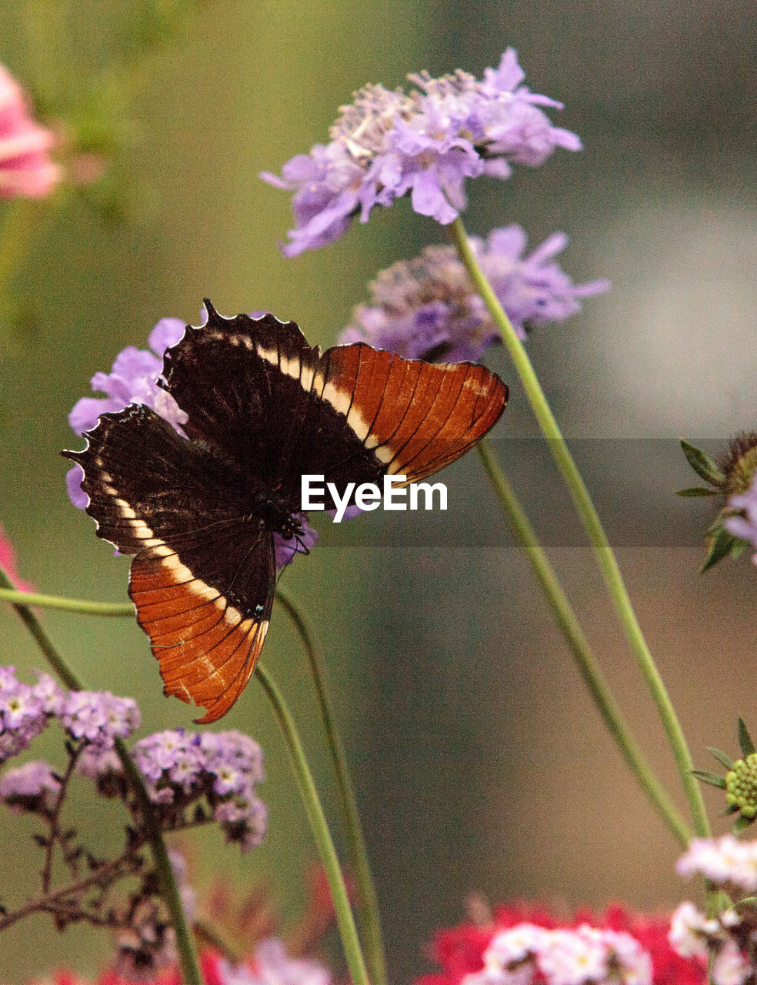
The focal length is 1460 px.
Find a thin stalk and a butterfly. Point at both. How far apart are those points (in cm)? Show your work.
Thin stalk: at (594, 528), depth ≈ 22.3 cm
Butterfly: at (256, 478), depth ≈ 20.8 cm
Difference across the image ≈ 5.1 cm
Depth difference = 22.3 - 20.8 = 1.5 cm
Straight-line distance = √(difference across the image² + depth difference²) = √(5.1² + 1.5²) = 5.3 cm
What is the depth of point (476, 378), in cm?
19.6
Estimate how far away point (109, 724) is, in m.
0.217
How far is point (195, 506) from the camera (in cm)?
20.2
